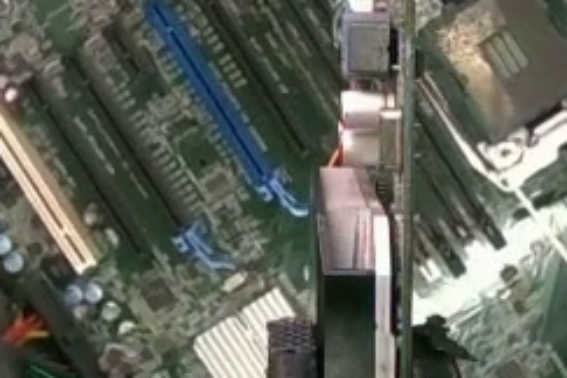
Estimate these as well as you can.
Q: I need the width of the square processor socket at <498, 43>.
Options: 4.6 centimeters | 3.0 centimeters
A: 4.6 centimeters
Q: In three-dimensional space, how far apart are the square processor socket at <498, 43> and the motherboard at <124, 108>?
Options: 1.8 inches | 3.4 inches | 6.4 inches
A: 6.4 inches
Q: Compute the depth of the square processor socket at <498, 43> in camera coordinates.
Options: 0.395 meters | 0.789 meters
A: 0.395 meters
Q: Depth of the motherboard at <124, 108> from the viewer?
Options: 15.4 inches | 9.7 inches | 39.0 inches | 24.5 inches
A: 15.4 inches
